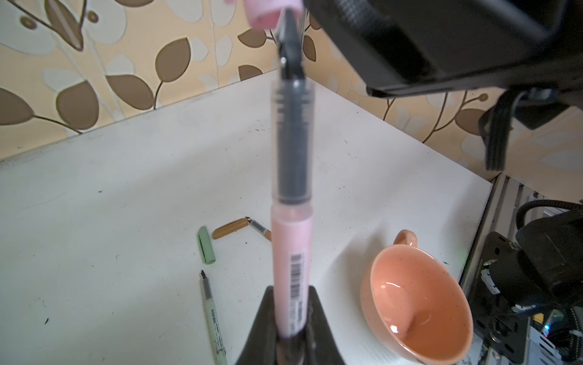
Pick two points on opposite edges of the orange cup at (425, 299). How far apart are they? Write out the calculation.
Real span ≈ 12.0 cm
Edge pixels: (381, 341), (452, 275)
Span in pixels = √((452 - 381)² + (341 - 275)²) = 97 px
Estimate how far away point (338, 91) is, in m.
0.742
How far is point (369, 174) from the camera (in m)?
0.457
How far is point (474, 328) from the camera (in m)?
0.284
